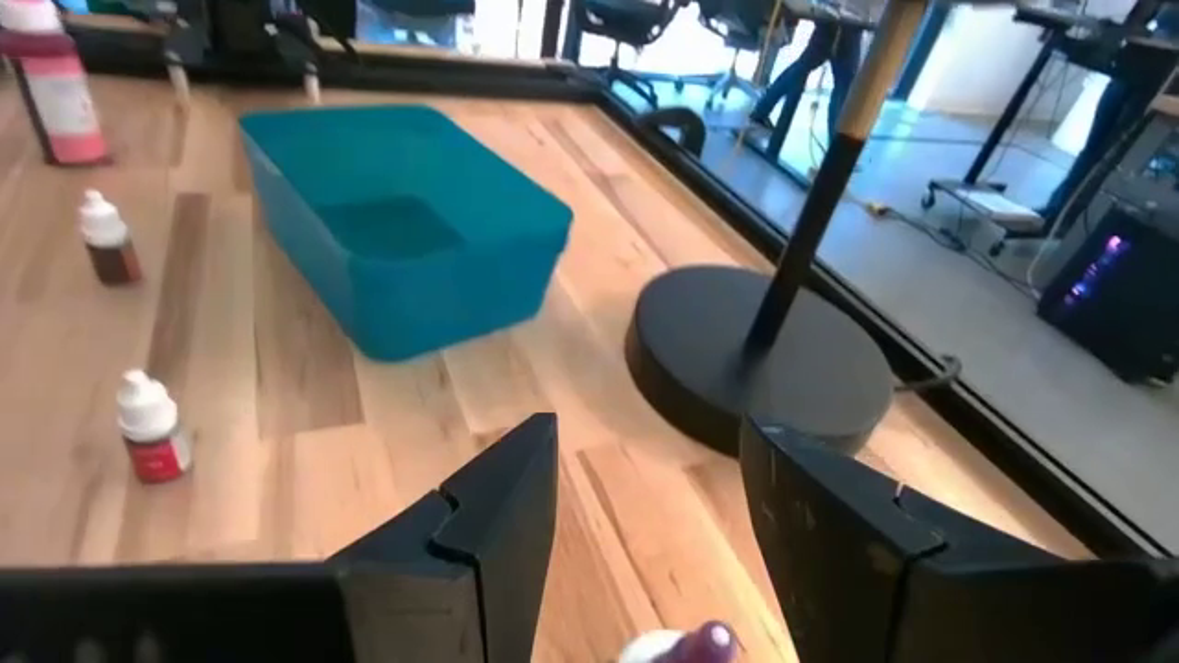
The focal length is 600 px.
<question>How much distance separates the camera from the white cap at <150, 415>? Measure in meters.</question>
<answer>Approximately 0.210 meters.</answer>
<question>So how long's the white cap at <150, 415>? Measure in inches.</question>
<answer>Approximately 0.9 inches.</answer>
